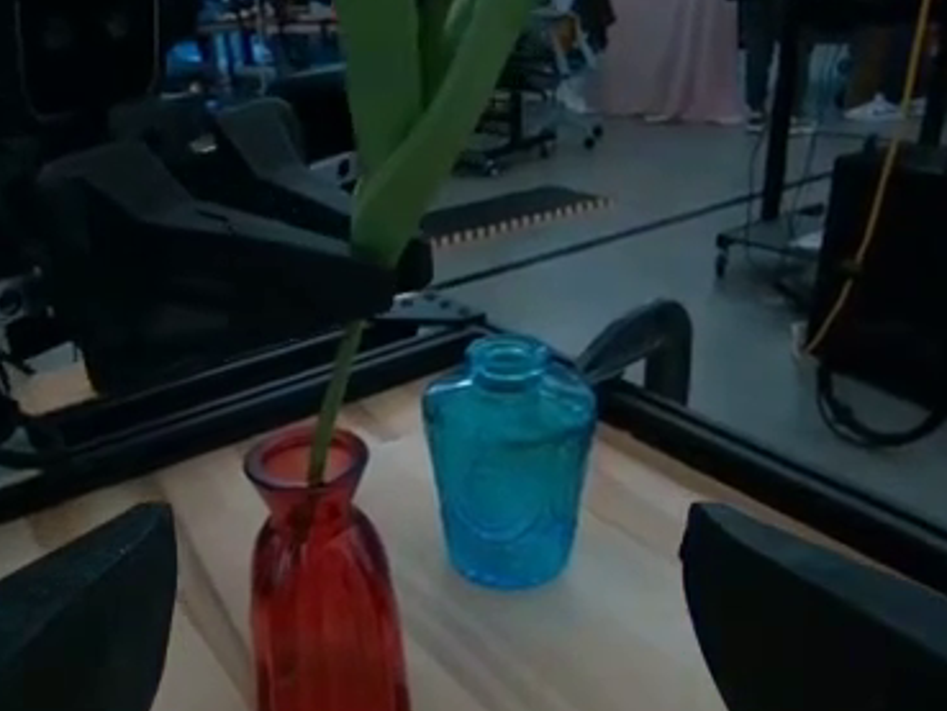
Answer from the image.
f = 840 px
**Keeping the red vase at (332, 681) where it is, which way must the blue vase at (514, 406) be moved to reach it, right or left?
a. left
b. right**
a

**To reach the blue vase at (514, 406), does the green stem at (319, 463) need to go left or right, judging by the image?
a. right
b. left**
a

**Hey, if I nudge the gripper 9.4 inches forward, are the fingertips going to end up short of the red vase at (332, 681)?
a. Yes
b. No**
b

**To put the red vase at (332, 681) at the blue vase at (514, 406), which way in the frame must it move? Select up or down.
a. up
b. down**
a

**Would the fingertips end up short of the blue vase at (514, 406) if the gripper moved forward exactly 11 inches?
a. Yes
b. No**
b

